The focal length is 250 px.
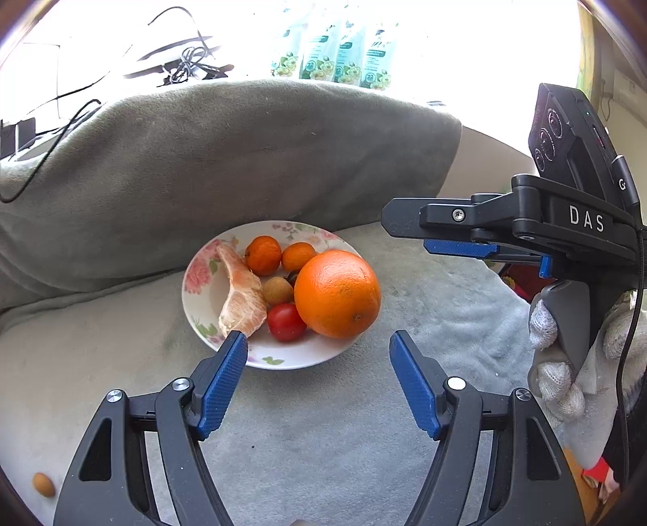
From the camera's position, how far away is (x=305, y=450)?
0.143 m

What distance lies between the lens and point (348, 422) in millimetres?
163

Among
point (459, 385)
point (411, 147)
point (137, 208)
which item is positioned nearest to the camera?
point (459, 385)

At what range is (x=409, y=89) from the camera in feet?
1.214

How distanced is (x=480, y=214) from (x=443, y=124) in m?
0.308

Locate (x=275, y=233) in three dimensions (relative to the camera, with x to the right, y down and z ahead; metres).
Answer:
(-0.049, -0.040, 0.281)

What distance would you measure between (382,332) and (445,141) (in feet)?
0.971

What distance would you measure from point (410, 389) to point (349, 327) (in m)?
0.080

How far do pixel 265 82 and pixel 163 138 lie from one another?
0.103 meters

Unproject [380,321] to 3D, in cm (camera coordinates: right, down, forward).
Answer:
(6.1, 5.2, 23.8)

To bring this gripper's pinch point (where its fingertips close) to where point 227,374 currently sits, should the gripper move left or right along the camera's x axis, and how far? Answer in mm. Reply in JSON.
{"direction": "left", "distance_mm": 35}

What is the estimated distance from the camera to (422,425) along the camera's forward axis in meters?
0.067

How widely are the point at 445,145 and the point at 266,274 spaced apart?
1.053 ft

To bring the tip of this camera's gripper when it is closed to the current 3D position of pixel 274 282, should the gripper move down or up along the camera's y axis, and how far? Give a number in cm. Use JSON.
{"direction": "up", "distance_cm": 2.3}

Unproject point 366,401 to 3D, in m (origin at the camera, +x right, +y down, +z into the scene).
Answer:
(0.038, 0.107, 0.176)

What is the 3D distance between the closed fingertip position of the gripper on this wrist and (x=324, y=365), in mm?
82

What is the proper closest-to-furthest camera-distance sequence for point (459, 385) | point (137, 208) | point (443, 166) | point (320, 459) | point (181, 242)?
point (459, 385) < point (320, 459) < point (137, 208) < point (181, 242) < point (443, 166)

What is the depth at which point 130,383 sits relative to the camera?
0.492 feet

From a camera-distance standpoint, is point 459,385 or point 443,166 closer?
point 459,385

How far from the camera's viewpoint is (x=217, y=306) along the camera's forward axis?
210 millimetres

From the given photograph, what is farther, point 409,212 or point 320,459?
point 320,459

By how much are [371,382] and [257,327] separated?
0.341 feet

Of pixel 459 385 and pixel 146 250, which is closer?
pixel 459 385

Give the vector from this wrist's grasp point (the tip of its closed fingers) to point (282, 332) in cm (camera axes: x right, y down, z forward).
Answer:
(-2.9, 1.6, 6.3)

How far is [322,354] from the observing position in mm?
176

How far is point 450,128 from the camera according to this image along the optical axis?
0.964 feet

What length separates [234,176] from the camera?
0.716 ft
